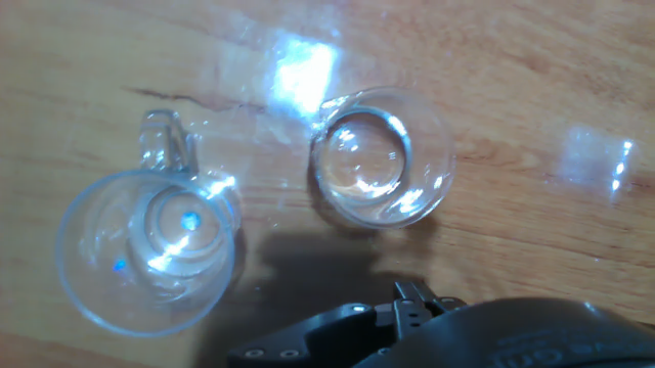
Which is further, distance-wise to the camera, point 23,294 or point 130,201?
point 23,294

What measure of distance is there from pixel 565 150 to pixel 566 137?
11 mm

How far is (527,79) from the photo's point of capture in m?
0.393

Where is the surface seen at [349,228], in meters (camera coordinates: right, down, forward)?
(0.013, 0.036, 0.389)

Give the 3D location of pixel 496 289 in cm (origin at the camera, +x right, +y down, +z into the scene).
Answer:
(14.2, 9.1, 40.6)

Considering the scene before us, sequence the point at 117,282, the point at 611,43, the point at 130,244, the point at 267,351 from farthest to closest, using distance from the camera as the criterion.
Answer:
the point at 611,43 → the point at 130,244 → the point at 117,282 → the point at 267,351

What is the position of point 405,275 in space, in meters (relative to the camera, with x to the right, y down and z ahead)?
(0.061, 0.077, 0.396)

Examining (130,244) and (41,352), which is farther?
(41,352)

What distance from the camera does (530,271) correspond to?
0.407 metres

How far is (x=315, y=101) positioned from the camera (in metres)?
0.378

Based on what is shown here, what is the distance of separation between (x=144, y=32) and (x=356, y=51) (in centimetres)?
16.6

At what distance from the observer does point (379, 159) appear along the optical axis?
15.22 inches

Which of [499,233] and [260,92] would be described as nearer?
[260,92]

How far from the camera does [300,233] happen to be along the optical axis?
0.386 meters

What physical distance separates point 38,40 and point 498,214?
0.395 meters

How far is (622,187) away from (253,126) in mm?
325

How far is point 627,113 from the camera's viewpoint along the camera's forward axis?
403 mm

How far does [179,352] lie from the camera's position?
0.384 metres

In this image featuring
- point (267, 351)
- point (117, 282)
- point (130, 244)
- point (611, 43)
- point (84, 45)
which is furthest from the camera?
point (611, 43)

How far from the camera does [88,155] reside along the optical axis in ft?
1.195

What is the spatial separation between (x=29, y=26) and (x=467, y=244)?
390mm

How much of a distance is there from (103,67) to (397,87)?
23.2 cm

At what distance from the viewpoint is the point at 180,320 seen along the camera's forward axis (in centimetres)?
25.2
